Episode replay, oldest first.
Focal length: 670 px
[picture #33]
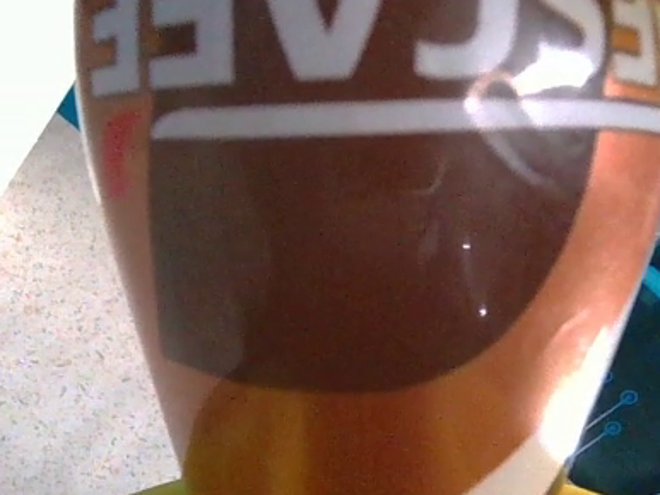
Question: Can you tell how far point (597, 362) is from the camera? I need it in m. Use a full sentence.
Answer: The distance between the lens and point (597, 362) is 0.057 m.

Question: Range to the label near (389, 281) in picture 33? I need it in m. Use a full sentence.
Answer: The distance from the camera to the label near (389, 281) in picture 33 comes out to 0.049 m.

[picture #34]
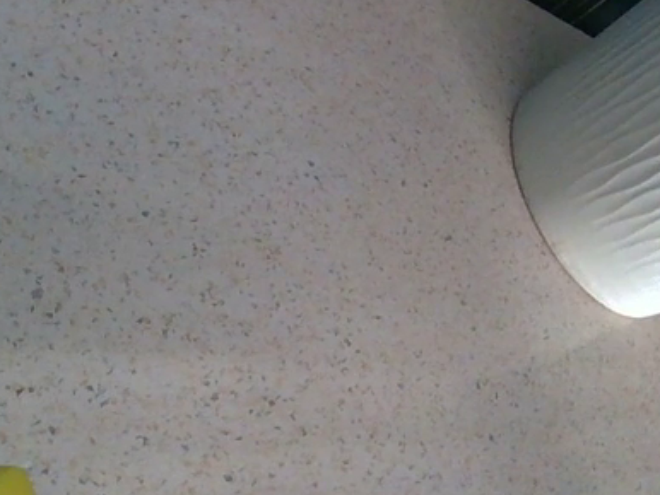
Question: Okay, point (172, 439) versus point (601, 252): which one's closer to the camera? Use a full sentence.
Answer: Of point (172, 439) and point (601, 252), the one in front from the camera's view is point (172, 439).

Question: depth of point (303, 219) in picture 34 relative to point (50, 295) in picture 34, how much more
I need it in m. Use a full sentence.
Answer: Compared with point (50, 295) in picture 34, point (303, 219) in picture 34 is farther from the lens by 0.095 m.

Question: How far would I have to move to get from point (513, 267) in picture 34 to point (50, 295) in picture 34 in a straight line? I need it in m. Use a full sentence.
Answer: The distance of point (513, 267) in picture 34 from point (50, 295) in picture 34 is about 0.309 m.

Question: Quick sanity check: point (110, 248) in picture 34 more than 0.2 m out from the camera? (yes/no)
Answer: yes

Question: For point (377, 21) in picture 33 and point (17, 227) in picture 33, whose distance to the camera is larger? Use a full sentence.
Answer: Between point (17, 227) in picture 33 and point (377, 21) in picture 33, the one that lies farther from the camera is point (17, 227) in picture 33.

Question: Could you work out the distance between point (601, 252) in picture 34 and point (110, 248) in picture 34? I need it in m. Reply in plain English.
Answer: Straight-line distance, point (601, 252) in picture 34 to point (110, 248) in picture 34: 0.338 m.

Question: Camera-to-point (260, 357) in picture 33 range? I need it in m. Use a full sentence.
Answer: The distance between the lens and point (260, 357) in picture 33 is 0.053 m.

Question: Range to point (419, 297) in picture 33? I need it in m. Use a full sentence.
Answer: The distance from the camera to point (419, 297) in picture 33 is 0.049 m.

